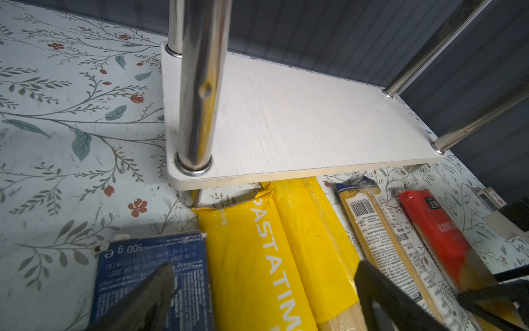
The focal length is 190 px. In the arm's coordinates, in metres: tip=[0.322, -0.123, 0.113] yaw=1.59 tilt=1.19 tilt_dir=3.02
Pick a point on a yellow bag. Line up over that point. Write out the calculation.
Yellow bag: pixel (259, 298)
Going straight down, the gripper lands at: (233, 292)
Offset right in the picture ~ 0.022 m
Offset up in the picture ~ -0.003 m
Picture right, in the arm's axes = (cos(yaw), sin(yaw)) = (cos(1.59), sin(1.59)) = (-0.019, 1.000)
Picture up, in the arm's axes = (-sin(yaw), cos(yaw)) = (-1.000, -0.019)
Move = offset right * picture right + offset up * picture up = 0.022 * (-0.019, 1.000) + (-0.003) * (-1.000, -0.019) = (0.003, 0.022) m
New position = tip + move = (0.322, -0.123) + (0.003, 0.022) = (0.325, -0.101) m
Distance to move = sqrt(0.003**2 + 0.022**2) = 0.022 m
Already lined up (within 0.02 m)? 0.022 >= 0.02, so no
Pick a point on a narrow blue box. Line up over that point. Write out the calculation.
Narrow blue box: pixel (133, 258)
Going straight down, the gripper lands at: (233, 292)
Offset right in the picture ~ -0.077 m
Offset up in the picture ~ 0.014 m
Picture right, in the arm's axes = (cos(yaw), sin(yaw)) = (cos(1.59), sin(1.59)) = (-0.019, 1.000)
Picture up, in the arm's axes = (-sin(yaw), cos(yaw)) = (-1.000, -0.019)
Move = offset right * picture right + offset up * picture up = -0.077 * (-0.019, 1.000) + 0.014 * (-1.000, -0.019) = (-0.013, -0.077) m
New position = tip + move = (0.322, -0.123) + (-0.013, -0.077) = (0.309, -0.200) m
Distance to move = sqrt((-0.013)**2 + (-0.077)**2) = 0.078 m
Already lined up (within 0.02 m)? 0.078 >= 0.02, so no
